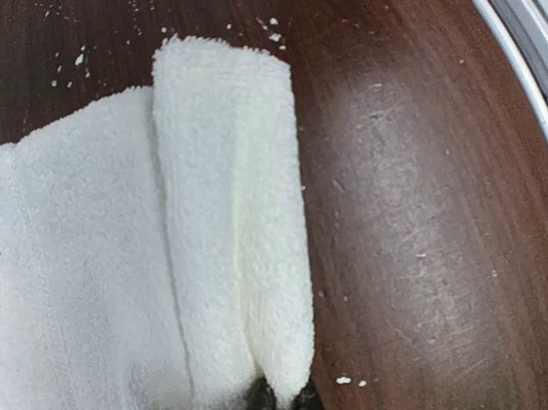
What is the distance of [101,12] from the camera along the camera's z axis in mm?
123

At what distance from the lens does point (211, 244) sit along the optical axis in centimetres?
8.2

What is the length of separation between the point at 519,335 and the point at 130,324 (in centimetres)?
14.6

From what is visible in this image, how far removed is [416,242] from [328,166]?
0.041 m

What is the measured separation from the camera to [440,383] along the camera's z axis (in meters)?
0.099

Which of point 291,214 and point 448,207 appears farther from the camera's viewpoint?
point 448,207

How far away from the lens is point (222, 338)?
3.14 inches

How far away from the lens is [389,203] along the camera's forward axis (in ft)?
0.357

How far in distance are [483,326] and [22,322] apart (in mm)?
172

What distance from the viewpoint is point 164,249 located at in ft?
0.288

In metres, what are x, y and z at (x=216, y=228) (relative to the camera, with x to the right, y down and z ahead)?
(-0.014, 0.006, 0.082)

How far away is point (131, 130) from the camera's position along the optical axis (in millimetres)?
92

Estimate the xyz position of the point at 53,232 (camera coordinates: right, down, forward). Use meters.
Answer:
(-0.074, 0.008, 0.092)

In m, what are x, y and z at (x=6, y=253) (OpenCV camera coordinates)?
(-0.098, 0.016, 0.092)

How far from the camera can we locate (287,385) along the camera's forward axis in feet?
0.251

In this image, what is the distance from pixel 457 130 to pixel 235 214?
92 millimetres

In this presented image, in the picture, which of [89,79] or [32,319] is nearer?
[32,319]

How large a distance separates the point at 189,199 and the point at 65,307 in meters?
0.060

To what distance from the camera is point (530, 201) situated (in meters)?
0.108

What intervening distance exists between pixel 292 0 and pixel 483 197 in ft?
0.364

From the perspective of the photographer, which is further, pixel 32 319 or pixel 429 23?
pixel 429 23
